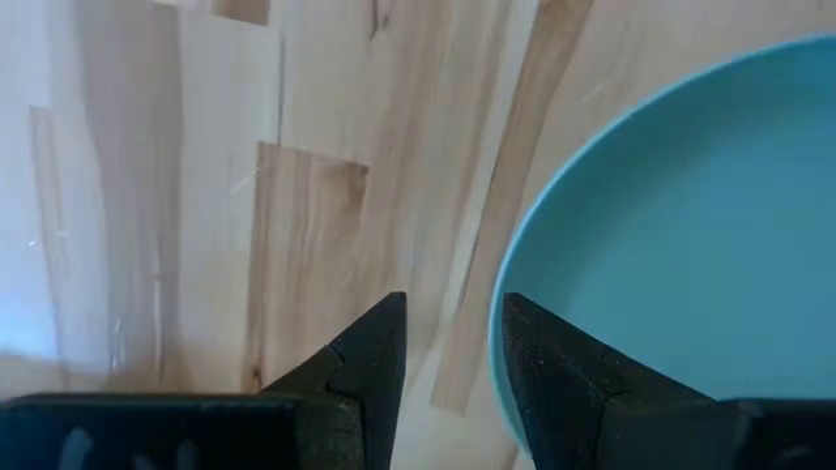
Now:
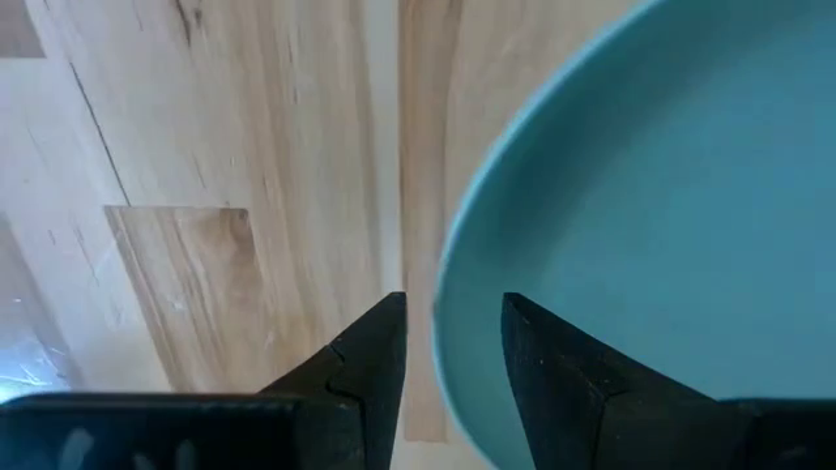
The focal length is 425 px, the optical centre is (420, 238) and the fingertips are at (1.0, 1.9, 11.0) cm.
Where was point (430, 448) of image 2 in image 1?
[449, 417]
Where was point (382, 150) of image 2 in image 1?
[485, 146]
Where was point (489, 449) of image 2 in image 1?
[516, 424]
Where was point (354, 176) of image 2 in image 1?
[459, 161]
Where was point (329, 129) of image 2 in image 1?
[451, 122]
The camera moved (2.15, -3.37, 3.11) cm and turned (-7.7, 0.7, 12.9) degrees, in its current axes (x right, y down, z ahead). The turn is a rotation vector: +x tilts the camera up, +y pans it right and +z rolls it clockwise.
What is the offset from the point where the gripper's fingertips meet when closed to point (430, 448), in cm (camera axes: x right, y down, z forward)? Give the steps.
In image 1: (449, 417)
Lens distortion: small
Corrected for the turn = (449, 417) rotated by (7.7, -0.7, -12.9) degrees = (474, 344)
Disparity in y = 344 − 448 = -104 px
Pixels from centre = 344 − 238 = 106 px
Depth = (focal length × move down − pixels from centre × move ahead) / disparity = (425 × (-3.37) − 106 × 3.11) / (-104) = (-1432.25 − 329.66) / (-104) = -1761.91 / (-104) = 16.9 cm
Right of the camera = (x − centre x) × depth / focal length = (430 − 420) × 16.9 / 425 = 0.4 cm
Down from the camera = (y − centre y) × depth / focal length = (448 − 238) × 16.9 / 425 = 8.4 cm
Offset = (right, down, depth) − fingertips = (0.4, 8.4, 16.9) − (1.0, 1.9, 11.0) = (-0.6, 6.5, 5.9) cm
Is that point where the fingertips would close? no
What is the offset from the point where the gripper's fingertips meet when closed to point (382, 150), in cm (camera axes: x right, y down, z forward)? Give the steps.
In image 1: (485, 146)
Lens distortion: small
Corrected for the turn = (485, 146) rotated by (7.7, -0.7, -12.9) degrees = (453, 72)
Disparity in y = 72 − 150 = -78 px
Pixels from centre = 72 − 238 = -166 px
Depth = (focal length × move down − pixels from centre × move ahead) / disparity = (425 × (-3.37) − (-166) × 3.11) / (-78) = (-1432.25 − (-516.26)) / (-78) = -915.99 / (-78) = 11.7 cm
Right of the camera = (x − centre x) × depth / focal length = (382 − 420) × 11.7 / 425 = -1.0 cm
Down from the camera = (y − centre y) × depth / focal length = (150 − 238) × 11.7 / 425 = -2.4 cm
Offset = (right, down, depth) − fingertips = (-1.0, -2.4, 11.7) − (1.0, 1.9, 11.0) = (-2.0, -4.3, 0.7) cm
Is that point where the fingertips would close? no
